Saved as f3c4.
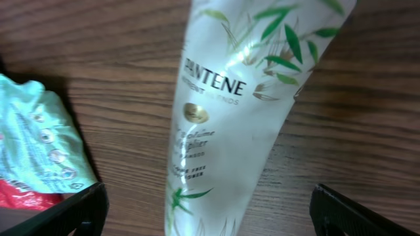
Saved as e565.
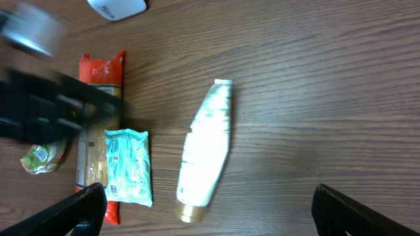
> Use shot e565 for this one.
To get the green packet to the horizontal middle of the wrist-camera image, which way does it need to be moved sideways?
right
